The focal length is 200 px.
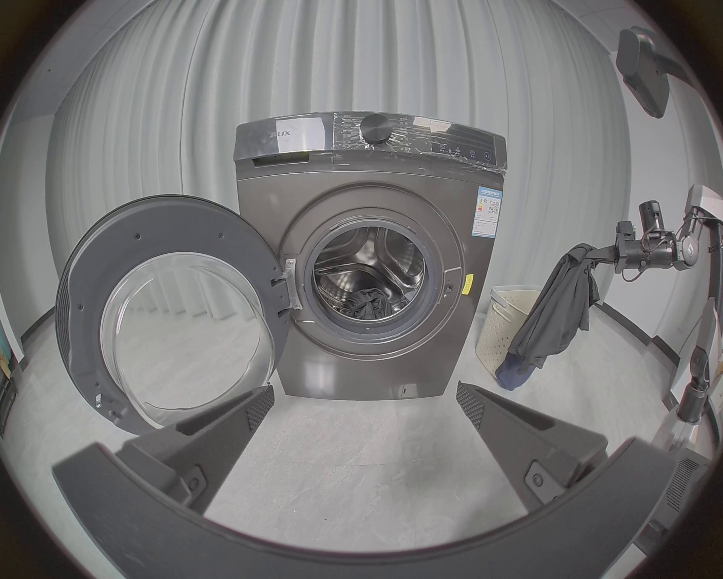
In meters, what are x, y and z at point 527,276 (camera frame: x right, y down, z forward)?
(1.062, -0.084, 1.015)

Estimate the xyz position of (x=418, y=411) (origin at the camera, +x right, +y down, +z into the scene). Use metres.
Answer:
(0.204, 0.439, 0.614)

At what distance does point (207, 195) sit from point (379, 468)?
131.0 centimetres

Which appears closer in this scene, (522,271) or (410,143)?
(410,143)

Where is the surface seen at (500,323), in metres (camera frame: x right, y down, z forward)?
(0.559, 0.138, 0.677)

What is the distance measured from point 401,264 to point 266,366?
58.5 centimetres

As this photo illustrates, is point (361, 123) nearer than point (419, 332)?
Yes

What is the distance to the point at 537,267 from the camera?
104.3cm

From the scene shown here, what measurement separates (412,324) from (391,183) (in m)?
0.34

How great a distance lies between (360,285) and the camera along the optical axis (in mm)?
776

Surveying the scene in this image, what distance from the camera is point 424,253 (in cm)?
41.8

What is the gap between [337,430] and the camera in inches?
21.74

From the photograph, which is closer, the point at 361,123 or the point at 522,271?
the point at 361,123

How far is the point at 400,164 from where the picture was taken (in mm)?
331

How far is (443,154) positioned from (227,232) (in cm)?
41.4

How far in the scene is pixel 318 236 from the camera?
0.41m

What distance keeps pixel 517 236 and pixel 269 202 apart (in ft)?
3.93

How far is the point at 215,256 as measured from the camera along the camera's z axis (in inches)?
10.59

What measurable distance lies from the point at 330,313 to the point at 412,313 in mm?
227

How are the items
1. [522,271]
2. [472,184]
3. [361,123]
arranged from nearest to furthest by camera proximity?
[361,123] < [472,184] < [522,271]

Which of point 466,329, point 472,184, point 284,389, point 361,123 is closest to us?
point 361,123

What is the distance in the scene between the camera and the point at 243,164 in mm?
322
